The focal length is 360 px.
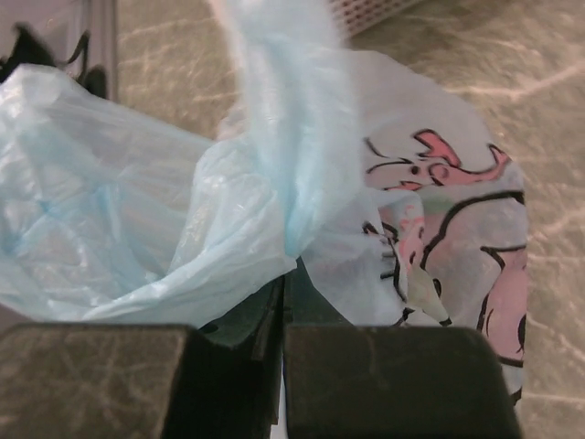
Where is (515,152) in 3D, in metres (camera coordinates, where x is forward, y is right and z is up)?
(0.307, 0.185, 0.056)

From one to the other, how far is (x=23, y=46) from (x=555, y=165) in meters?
0.53

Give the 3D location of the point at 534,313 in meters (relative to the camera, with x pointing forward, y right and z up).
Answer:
(0.264, 0.175, -0.071)

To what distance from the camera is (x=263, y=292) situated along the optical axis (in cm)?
10.1

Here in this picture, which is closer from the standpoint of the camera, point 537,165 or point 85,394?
point 85,394

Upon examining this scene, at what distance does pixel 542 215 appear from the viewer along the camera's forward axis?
284 mm

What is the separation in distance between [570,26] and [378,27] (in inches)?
7.00

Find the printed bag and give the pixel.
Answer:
(448, 229)

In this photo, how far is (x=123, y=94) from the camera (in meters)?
0.51

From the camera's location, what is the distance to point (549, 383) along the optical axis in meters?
0.25

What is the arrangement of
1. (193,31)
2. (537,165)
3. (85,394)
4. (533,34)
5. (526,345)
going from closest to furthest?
(85,394) < (526,345) < (537,165) < (533,34) < (193,31)

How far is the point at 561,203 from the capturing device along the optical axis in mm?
282

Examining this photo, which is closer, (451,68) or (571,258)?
(571,258)

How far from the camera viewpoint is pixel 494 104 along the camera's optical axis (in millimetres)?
326

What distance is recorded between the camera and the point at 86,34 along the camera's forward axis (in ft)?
1.92

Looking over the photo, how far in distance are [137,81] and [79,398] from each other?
0.56m

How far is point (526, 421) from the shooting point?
246 mm

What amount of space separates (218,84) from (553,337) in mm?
429
